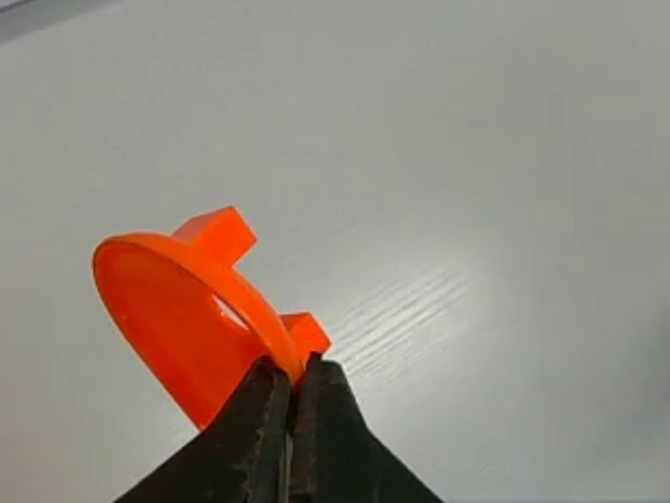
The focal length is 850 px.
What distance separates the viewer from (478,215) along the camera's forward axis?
47.9cm

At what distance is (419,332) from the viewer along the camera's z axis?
17.54 inches

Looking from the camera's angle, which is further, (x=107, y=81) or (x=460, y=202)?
(x=460, y=202)

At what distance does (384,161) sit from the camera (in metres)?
0.469

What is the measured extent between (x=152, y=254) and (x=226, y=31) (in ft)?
1.058

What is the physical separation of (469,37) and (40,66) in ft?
0.809

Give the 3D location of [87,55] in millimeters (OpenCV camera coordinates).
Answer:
(-125, -99, 431)

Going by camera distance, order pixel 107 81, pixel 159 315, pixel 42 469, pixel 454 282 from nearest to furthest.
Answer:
pixel 159 315, pixel 42 469, pixel 107 81, pixel 454 282

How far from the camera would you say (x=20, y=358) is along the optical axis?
0.379 meters

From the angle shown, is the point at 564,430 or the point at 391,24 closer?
the point at 564,430

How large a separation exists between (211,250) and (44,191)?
270 mm

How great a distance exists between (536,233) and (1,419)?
299 millimetres

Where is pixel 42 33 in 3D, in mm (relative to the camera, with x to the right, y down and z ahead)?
(-146, -109, 427)

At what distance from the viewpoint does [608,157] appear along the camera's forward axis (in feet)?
1.711

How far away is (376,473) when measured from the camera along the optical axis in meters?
0.092

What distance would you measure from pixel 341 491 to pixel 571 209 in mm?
440

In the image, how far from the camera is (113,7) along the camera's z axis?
443 millimetres

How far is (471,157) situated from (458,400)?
140mm

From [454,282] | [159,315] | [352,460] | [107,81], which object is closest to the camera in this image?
[352,460]

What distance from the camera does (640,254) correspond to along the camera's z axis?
50.7 cm

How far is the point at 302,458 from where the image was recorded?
9.7 cm

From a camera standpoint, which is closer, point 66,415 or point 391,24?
point 66,415

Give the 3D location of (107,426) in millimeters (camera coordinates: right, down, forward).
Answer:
(-103, 79, 382)
